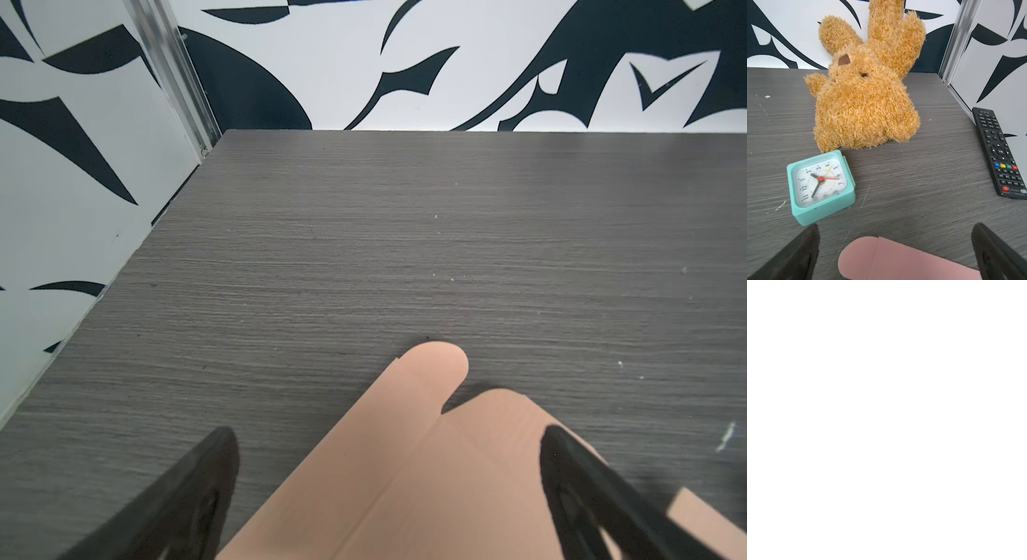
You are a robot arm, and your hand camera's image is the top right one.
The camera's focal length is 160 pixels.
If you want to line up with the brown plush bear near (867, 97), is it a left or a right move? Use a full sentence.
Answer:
Relative to my fingers, the brown plush bear near (867, 97) is on my left.
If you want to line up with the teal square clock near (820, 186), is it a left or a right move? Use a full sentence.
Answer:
Relative to my fingers, the teal square clock near (820, 186) is on my left.
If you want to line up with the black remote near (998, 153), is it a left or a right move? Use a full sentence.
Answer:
Relative to my fingers, the black remote near (998, 153) is on my right.
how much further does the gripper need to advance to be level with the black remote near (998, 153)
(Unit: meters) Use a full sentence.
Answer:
The axial distance from the jaws to the black remote near (998, 153) is 0.159m.
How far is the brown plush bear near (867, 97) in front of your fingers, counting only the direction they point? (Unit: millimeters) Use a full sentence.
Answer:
Looking down the gripper's axis, the fingertips are behind the brown plush bear near (867, 97) by 122mm.
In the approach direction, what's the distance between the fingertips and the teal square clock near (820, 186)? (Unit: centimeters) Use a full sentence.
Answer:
The teal square clock near (820, 186) lies ahead of the gripper tips, along the gripper axis, by 6.7cm.
